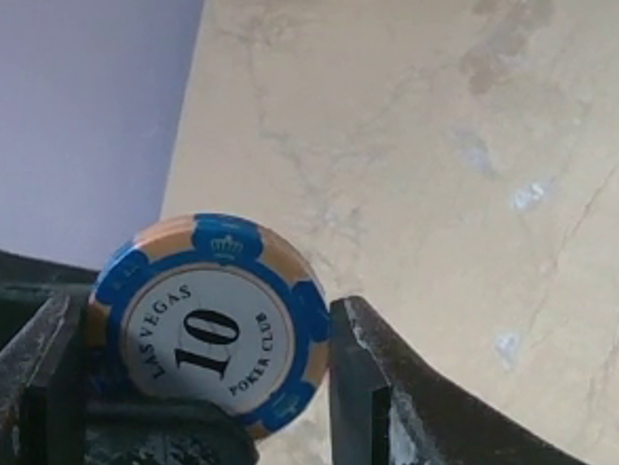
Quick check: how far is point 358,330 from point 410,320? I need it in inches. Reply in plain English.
The distance of point 358,330 from point 410,320 is about 14.0 in.
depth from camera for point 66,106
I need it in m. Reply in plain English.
The camera is separated from point 66,106 by 0.662 m.
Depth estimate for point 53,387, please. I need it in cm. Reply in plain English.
The distance from the camera to point 53,387 is 10.1 cm.
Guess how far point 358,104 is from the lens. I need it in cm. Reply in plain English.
The estimated depth of point 358,104 from the camera is 51.6 cm.
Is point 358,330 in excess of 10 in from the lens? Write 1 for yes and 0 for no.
0
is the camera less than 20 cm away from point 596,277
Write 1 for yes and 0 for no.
0
